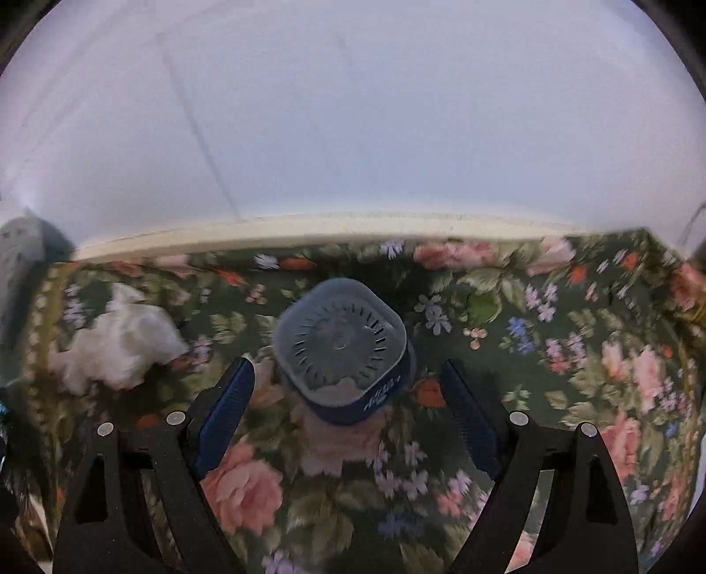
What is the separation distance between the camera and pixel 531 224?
135 mm

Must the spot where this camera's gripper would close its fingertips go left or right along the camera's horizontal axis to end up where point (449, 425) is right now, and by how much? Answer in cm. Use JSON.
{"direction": "right", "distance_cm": 5.5}

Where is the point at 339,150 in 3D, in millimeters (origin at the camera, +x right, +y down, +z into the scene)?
(-3, -69, 120)

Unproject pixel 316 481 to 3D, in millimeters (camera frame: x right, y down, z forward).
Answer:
(-15, 99, 115)

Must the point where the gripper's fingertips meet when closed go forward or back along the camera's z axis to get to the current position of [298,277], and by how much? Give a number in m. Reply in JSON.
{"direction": "forward", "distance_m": 0.046}

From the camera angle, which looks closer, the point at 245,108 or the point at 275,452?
the point at 245,108

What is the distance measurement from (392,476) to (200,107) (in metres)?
0.208

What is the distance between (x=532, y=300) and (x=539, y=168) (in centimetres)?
9.0

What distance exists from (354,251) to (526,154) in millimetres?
111

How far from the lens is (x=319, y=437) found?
12.8 cm

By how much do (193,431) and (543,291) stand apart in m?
0.213

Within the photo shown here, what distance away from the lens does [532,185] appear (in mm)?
119

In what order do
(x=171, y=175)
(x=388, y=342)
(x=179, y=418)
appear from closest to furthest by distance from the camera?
(x=179, y=418) → (x=388, y=342) → (x=171, y=175)

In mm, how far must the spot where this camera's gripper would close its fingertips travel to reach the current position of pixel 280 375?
44

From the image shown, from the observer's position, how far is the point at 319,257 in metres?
0.154

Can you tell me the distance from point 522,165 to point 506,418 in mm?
124

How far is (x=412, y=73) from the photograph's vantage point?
0.083 m

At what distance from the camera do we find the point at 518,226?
0.136m

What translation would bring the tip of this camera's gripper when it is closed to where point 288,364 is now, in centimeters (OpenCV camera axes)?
(-2.4, -0.7, -2.2)

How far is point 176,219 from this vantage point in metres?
0.163

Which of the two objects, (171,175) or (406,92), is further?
(171,175)

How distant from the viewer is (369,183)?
13.7cm

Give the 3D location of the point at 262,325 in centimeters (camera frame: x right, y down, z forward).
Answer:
(-5.2, 2.1, 16.5)

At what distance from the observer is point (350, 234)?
0.148 m

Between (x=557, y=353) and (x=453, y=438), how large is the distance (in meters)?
0.091

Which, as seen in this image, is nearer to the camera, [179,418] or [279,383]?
[179,418]

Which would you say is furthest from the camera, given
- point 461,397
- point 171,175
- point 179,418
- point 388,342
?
point 171,175
